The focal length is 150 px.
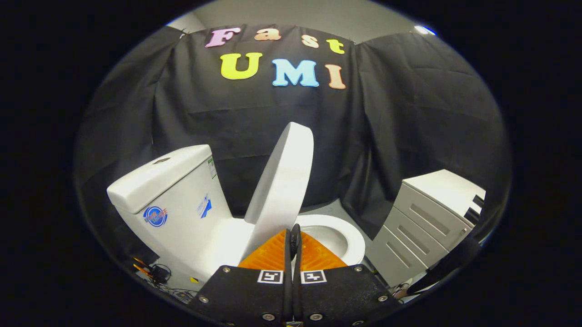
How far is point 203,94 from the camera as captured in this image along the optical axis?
2.394 feet

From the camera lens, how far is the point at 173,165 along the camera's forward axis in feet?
0.677

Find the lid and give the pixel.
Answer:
[284, 177]

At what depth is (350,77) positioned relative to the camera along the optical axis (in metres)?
1.026

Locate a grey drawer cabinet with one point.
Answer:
[427,218]

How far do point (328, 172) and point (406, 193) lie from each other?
81.6 centimetres

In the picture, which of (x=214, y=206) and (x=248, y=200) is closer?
(x=214, y=206)

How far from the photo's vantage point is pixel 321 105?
1026 millimetres

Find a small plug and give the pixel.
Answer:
(157, 274)

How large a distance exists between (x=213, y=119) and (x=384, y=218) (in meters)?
1.468

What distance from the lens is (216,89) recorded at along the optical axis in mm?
756

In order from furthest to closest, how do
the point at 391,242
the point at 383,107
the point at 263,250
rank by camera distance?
the point at 383,107
the point at 391,242
the point at 263,250

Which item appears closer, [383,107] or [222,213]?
[222,213]

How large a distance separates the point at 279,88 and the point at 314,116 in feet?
1.149

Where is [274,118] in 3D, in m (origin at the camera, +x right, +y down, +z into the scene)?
(-0.140, -0.394, 0.943)

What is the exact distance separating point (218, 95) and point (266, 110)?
0.359 meters

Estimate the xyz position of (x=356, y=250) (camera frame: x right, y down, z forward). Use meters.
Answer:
(0.166, 0.251, 0.325)

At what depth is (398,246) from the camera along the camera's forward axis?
1.222 ft

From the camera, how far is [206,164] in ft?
1.119

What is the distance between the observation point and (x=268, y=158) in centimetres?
99.6
